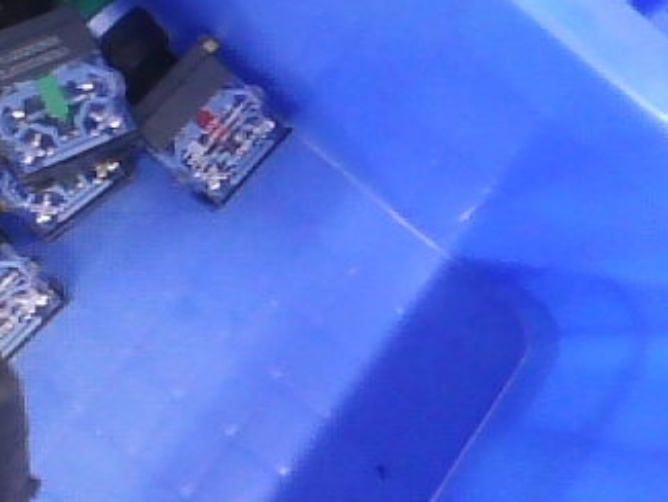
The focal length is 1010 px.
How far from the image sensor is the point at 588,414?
0.27 meters

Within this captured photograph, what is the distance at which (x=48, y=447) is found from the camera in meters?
0.31

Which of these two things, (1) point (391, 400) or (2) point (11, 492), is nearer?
(2) point (11, 492)

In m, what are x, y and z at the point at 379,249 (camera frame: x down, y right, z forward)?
(0.000, 0.015, 0.335)

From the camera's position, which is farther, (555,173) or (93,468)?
(93,468)

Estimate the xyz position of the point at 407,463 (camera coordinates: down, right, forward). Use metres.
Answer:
(0.068, 0.024, 0.329)

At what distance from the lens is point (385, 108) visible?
269 mm

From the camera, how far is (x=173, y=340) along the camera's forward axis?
1.058ft

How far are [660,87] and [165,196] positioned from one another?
0.598 feet

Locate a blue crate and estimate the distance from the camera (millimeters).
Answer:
(582,145), 213 millimeters

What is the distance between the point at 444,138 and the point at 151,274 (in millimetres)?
113

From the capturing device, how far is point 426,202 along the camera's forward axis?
31.4 cm

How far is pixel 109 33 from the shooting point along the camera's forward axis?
0.30m

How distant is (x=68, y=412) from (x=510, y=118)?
0.559 ft

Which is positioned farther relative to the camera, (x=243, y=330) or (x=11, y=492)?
(x=243, y=330)

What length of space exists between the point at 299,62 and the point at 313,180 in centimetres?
6.0

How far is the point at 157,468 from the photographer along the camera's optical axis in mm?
318

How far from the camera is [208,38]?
30.6 cm
